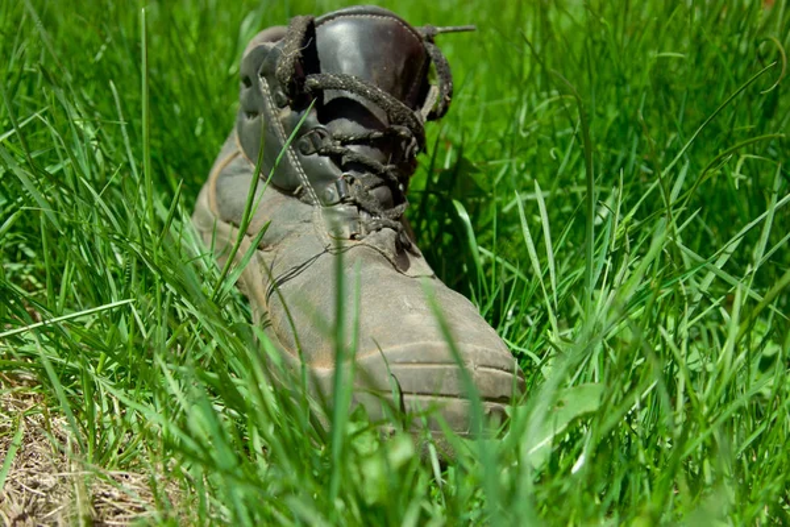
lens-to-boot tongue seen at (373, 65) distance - 764 millimeters.
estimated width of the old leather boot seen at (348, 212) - 106 millimeters.
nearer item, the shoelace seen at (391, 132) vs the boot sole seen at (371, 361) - The boot sole.
